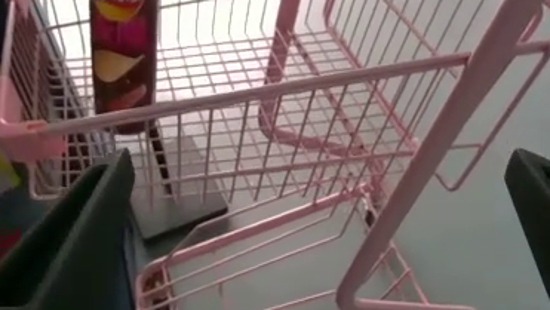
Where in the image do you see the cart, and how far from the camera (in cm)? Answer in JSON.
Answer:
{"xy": [30, 138], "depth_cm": 36.3}

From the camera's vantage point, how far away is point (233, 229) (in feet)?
3.745

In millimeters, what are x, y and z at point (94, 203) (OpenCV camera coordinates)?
(-38, 10, 102)

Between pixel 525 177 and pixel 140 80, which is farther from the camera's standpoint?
pixel 140 80

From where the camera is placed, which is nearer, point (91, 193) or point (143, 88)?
point (91, 193)

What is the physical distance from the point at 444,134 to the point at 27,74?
0.388 m

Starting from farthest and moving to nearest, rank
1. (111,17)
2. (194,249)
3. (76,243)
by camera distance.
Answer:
(194,249) > (111,17) > (76,243)

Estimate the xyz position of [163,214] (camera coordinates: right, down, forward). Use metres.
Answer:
(-0.267, 0.143, 1.166)

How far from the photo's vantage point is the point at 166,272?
98.7cm

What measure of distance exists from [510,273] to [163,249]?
79.1 centimetres

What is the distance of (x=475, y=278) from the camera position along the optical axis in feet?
3.622

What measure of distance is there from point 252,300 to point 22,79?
0.709 meters

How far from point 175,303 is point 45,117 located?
0.602 meters

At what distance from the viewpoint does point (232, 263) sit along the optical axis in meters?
1.087

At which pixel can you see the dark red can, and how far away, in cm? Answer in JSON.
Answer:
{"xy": [119, 20], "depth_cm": 44.5}

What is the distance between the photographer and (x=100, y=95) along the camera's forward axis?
0.502 meters

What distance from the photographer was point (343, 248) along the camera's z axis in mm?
1126

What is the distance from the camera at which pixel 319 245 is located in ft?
3.655

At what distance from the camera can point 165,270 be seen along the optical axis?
3.229 feet
